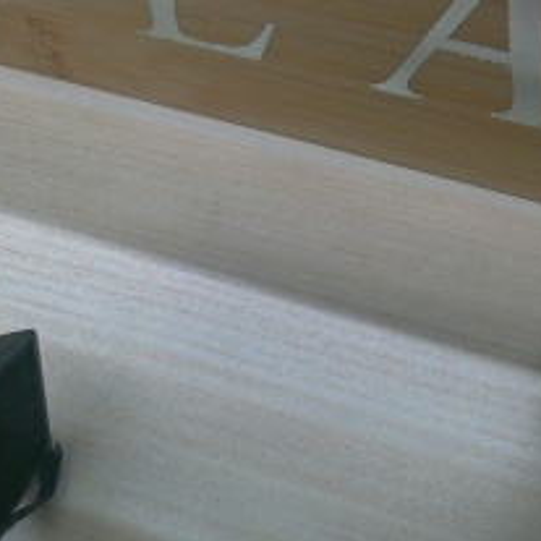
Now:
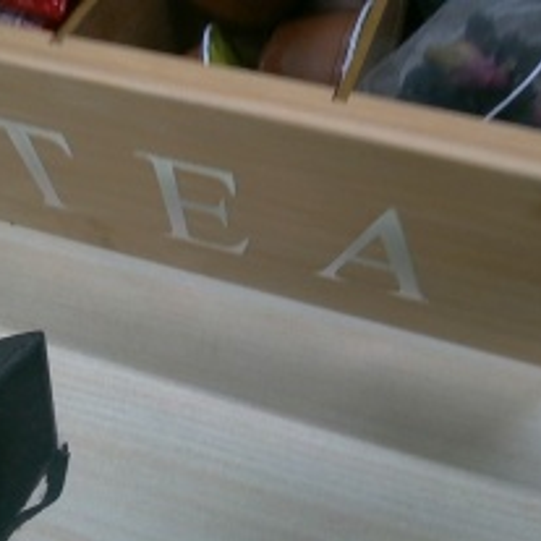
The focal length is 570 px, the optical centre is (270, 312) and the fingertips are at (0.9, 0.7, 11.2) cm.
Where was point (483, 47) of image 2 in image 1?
out of view
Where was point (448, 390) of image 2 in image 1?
out of view
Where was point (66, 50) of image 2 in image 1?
out of view
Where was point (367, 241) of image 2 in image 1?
[471, 6]
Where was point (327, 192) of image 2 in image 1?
out of view
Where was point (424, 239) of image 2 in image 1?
out of view
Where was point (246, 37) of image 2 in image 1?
out of view
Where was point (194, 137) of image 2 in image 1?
out of view
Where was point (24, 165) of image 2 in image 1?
out of view
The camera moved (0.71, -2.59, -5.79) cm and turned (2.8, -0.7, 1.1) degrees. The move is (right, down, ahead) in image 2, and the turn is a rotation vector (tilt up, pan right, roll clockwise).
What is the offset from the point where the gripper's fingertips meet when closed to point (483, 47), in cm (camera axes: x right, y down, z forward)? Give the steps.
Same point in image 1: out of view, so can't triangulate
Estimated depth ≈ 13.2 cm
Right of the camera = (x - centre x) × depth / focal length = (483 - 270) × 13.2 / 570 = 4.9 cm
Down from the camera = (y - centre y) × depth / focal length = (47 - 312) × 13.2 / 570 = -6.1 cm
From the fingertips = (right, down, depth) - fingertips = (4.9, -6.1, 13.2) - (0.9, 0.7, 11.2) = (4.0, -6.8, 2.0) cm
Is that point where the fingertips would close? no
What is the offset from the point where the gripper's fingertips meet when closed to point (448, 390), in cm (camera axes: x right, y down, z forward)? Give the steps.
Same point in image 1: out of view, so can't triangulate
Estimated depth ≈ 16.7 cm
Right of the camera = (x - centre x) × depth / focal length = (448 - 270) × 16.7 / 570 = 5.2 cm
Down from the camera = (y - centre y) × depth / focal length = (390 - 312) × 16.7 / 570 = 2.3 cm
From the fingertips = (right, down, depth) - fingertips = (5.2, 2.3, 16.7) - (0.9, 0.7, 11.2) = (4.3, 1.6, 5.5) cm
Is that point where the fingertips would close? no
